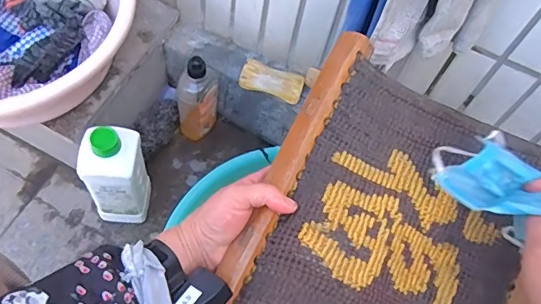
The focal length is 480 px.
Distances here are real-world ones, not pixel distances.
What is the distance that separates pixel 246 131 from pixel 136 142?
0.303m

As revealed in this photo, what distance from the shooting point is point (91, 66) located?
630 mm

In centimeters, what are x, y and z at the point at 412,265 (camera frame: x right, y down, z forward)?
(13.2, 10.6, 45.2)

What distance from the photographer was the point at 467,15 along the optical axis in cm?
55.8

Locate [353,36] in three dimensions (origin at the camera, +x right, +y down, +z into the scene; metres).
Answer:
(0.086, -0.120, 0.507)

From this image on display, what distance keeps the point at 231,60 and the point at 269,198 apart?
1.561 feet

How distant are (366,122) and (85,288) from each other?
302 mm

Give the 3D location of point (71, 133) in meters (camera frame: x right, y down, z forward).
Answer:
(-0.300, -0.028, 0.721)

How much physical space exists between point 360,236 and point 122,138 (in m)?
0.396

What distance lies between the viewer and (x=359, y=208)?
450 mm

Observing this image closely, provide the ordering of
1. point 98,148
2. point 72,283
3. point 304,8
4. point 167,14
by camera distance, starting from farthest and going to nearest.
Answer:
point 167,14, point 304,8, point 98,148, point 72,283

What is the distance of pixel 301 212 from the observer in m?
0.450

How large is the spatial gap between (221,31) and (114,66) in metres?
0.200

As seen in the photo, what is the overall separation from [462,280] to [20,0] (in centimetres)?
66.4

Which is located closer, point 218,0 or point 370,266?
point 370,266

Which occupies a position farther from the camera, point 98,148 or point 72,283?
point 98,148

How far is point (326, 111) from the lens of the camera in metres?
0.485

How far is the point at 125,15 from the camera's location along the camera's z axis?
2.175 feet

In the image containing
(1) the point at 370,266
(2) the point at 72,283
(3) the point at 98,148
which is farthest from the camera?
(3) the point at 98,148

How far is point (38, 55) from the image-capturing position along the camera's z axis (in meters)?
0.670

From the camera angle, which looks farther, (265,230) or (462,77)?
(462,77)

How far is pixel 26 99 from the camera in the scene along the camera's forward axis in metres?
0.588

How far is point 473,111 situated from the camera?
74.1cm
